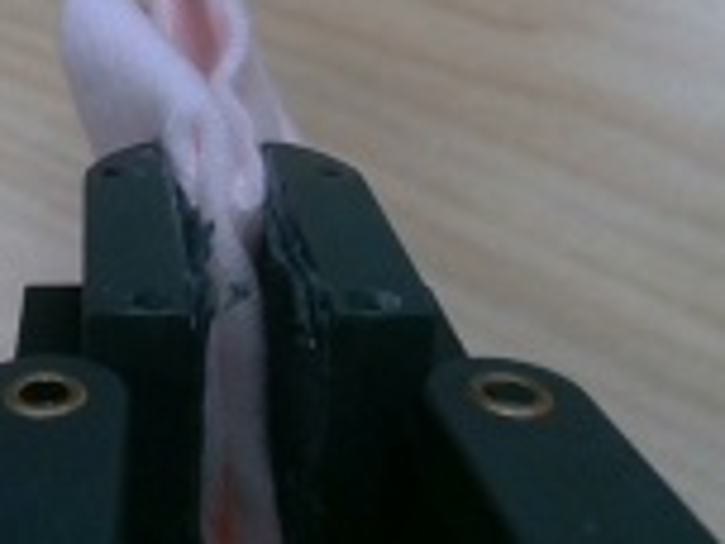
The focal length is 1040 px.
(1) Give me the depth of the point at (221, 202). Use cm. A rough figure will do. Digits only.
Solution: 10
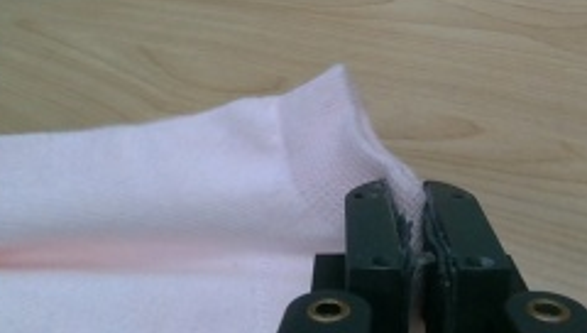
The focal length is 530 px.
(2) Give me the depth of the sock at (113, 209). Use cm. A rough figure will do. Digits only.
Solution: 13
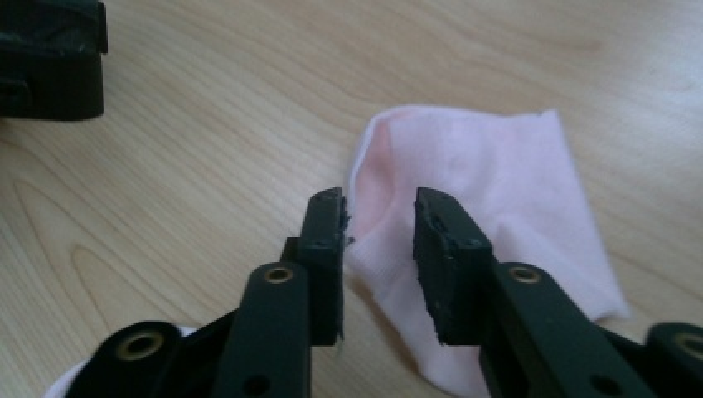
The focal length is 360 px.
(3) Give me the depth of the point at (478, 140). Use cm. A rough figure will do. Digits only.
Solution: 12
